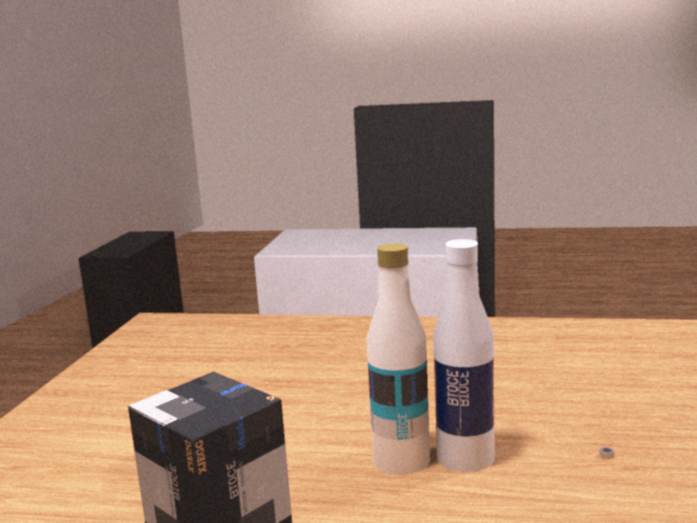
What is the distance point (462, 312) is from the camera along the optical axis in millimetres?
741

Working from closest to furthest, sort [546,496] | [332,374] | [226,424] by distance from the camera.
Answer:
[226,424] < [546,496] < [332,374]

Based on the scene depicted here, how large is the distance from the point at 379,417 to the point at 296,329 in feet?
1.455

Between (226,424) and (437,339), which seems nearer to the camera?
(226,424)

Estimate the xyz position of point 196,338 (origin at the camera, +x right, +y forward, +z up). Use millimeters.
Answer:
(-235, 1185, -119)

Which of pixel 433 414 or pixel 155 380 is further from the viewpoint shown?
pixel 155 380

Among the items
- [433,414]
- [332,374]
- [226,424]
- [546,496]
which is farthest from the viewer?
[332,374]

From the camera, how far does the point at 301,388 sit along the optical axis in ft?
3.248

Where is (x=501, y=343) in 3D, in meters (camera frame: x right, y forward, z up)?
(0.218, 1.095, -0.117)

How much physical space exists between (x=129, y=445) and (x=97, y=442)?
0.139 feet

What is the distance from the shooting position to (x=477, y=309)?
2.444 ft

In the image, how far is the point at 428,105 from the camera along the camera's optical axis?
2.432 meters

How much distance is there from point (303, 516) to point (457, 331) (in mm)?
227

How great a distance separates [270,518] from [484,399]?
0.320m

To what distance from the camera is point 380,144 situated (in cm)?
249.3

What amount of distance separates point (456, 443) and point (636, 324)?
49.3 centimetres

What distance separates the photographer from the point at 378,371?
2.479ft

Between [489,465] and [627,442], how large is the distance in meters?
0.157

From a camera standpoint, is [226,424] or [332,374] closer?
[226,424]

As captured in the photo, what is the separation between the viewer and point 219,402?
1.613 feet

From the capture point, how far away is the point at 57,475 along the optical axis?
32.11 inches

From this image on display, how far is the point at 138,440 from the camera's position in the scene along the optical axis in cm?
49.5

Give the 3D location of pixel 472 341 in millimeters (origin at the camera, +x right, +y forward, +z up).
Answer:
(120, 739, -77)
